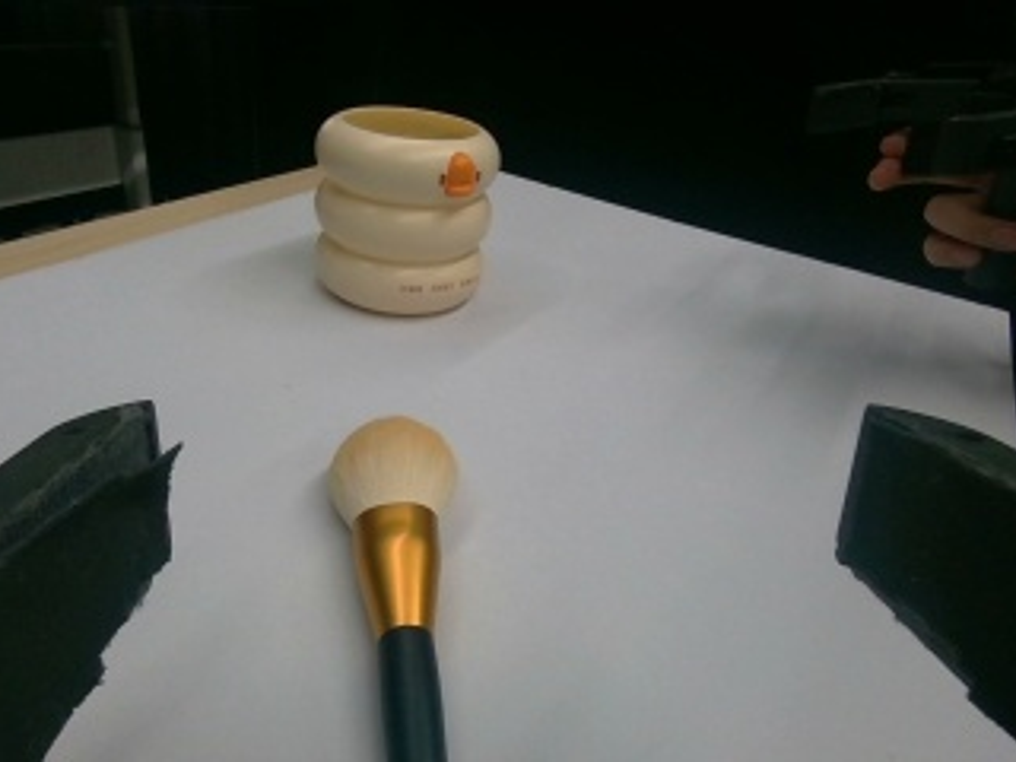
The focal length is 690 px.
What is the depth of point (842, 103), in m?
0.369
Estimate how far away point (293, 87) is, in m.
1.644
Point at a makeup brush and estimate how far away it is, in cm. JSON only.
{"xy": [392, 468], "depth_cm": 24.1}
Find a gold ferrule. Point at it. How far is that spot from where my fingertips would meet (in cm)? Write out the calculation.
Where the fingertips would meet: pixel (504, 420), depth ≈ 11.2 cm
Gold ferrule: pixel (398, 547), depth ≈ 21.8 cm
Forward = object depth - fingertip depth = 21.8 - 11.2 = 10.6 cm
Right of the fingertips ≈ -2.3 cm
Down from the fingertips ≈ 4.7 cm
Total distance = sqrt(forward^2 + right^2 + down^2) = sqrt(10.6^2 + (-2.3)^2 + 4.7^2) = 11.8 cm
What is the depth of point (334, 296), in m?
0.415
